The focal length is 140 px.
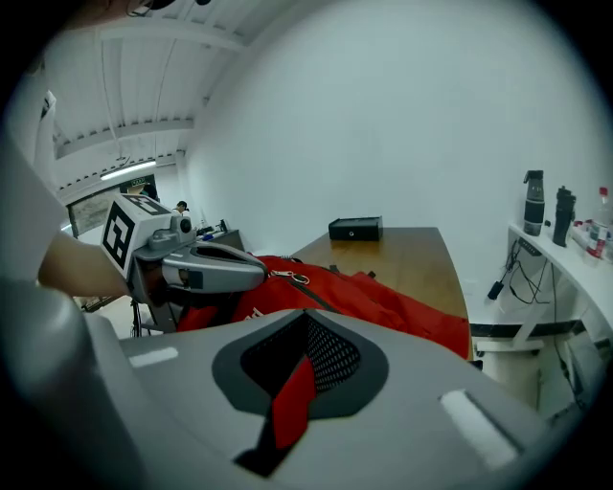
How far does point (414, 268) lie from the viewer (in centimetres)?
35.2

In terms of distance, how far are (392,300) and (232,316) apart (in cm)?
25.7

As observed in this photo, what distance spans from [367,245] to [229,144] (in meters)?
1.740

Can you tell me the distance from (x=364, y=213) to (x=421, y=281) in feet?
1.796

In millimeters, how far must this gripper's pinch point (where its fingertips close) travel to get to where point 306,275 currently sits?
187

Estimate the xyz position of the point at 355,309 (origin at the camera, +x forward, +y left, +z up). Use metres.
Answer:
(0.191, -0.070, -0.097)

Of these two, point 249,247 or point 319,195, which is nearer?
point 319,195

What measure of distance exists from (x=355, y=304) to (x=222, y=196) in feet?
7.005

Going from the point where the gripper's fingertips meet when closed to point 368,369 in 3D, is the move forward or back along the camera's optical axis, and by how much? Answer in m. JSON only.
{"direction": "back", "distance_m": 0.063}

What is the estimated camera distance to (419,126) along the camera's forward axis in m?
0.447

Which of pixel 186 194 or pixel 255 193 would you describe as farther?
pixel 186 194

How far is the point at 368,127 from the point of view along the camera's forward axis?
0.586 m

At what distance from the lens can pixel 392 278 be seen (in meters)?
0.343

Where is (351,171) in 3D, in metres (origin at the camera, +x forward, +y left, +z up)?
(0.732, -0.245, 0.386)

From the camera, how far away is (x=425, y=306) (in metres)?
0.211

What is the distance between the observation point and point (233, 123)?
46.18 inches

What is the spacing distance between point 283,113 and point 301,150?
1.128ft

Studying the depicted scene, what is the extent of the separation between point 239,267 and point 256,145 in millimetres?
1344

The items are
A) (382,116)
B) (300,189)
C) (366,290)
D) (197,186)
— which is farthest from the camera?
(197,186)

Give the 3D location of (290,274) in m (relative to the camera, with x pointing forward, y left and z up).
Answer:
(0.290, 0.034, -0.066)

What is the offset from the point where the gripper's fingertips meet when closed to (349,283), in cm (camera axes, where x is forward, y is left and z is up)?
(15.3, -8.5, -2.5)

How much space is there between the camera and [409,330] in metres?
0.154

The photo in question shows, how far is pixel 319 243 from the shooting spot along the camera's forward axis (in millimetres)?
717

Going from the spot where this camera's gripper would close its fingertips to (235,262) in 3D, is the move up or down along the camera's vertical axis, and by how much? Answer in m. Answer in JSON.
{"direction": "up", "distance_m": 0.032}

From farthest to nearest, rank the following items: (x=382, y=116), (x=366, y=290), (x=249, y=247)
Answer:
(x=249, y=247) > (x=382, y=116) > (x=366, y=290)

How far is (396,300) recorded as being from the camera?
20.6 cm

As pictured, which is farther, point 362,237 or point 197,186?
point 197,186
